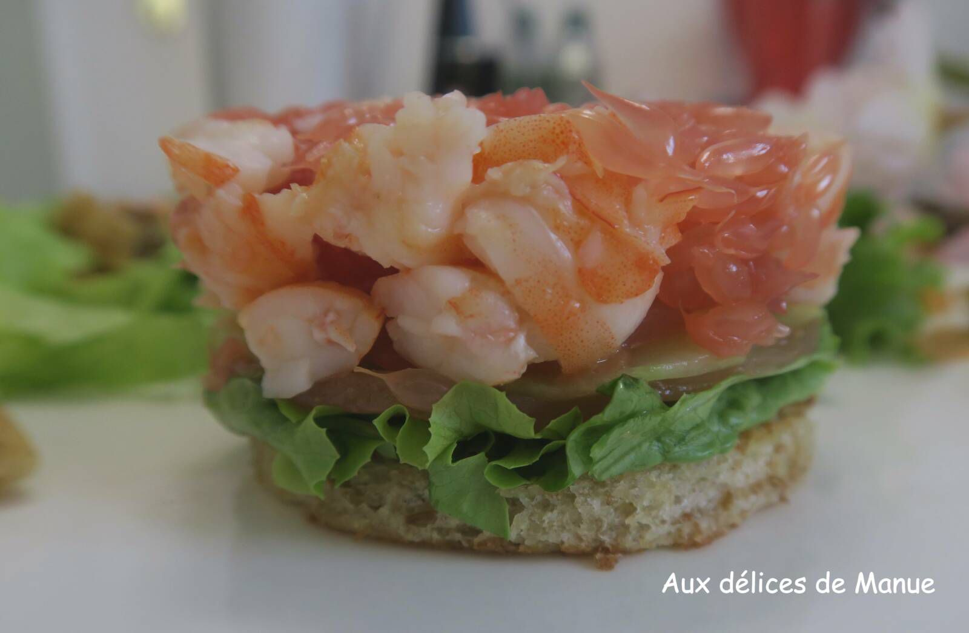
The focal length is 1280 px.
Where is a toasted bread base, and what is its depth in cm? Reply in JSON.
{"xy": [581, 503], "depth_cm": 17.0}
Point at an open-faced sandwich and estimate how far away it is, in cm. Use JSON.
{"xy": [518, 309], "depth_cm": 16.1}
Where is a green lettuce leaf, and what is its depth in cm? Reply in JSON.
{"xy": [511, 439], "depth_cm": 17.0}
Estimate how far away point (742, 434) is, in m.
0.182
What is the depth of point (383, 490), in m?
0.175
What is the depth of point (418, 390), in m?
0.166
